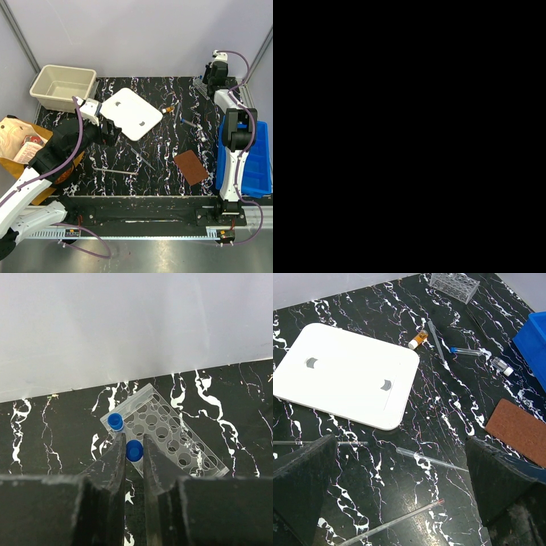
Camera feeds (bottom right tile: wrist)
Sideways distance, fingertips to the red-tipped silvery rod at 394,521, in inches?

Probably 0.4 inches to the left.

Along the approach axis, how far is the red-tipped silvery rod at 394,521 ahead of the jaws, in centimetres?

Around 2.3 centimetres to go.

